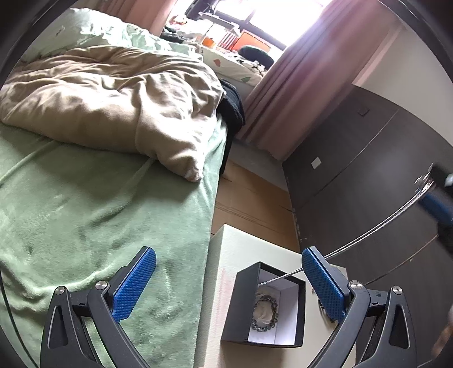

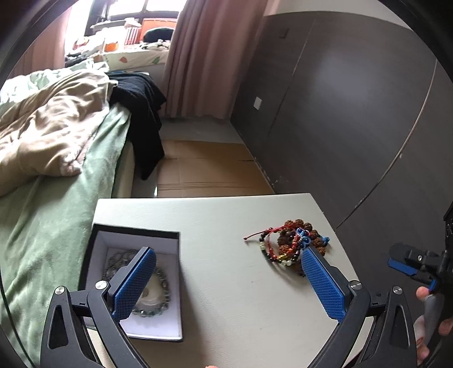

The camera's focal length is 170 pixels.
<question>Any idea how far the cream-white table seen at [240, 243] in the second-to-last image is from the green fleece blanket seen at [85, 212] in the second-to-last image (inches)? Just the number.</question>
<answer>10.4</answer>
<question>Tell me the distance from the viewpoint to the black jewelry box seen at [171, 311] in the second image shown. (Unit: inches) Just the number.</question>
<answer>6.3</answer>
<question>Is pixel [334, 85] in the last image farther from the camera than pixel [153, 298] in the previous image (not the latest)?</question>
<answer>yes</answer>
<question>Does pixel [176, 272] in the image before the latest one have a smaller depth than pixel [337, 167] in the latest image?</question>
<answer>yes</answer>
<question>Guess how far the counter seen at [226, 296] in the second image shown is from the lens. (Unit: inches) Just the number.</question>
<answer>7.7</answer>
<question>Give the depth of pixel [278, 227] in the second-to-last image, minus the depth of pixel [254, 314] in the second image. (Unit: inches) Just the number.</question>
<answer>36.4</answer>
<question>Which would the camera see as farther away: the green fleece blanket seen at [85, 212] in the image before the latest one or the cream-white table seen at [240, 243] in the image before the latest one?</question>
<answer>cream-white table</answer>
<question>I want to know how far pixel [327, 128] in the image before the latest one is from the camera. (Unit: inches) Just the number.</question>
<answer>49.6</answer>
